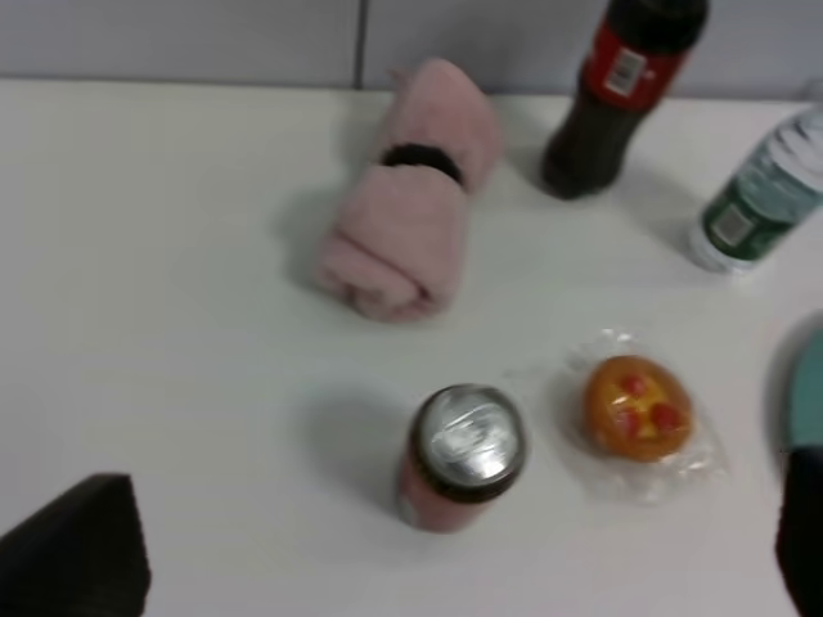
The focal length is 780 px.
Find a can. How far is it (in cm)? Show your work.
Position in the image: (464, 456)
Opposite edges: (406, 445), (518, 474)
Size in pixels = √((518 − 406)² + (474 − 445)²) = 116 px
Physical size ≈ 5.8 cm
Distance = focal length × physical size / size in pixels = 780 × 5.8 / 116 = 39.0 cm
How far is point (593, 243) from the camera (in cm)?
60.0
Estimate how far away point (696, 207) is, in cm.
63.2
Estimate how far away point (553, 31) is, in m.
0.591
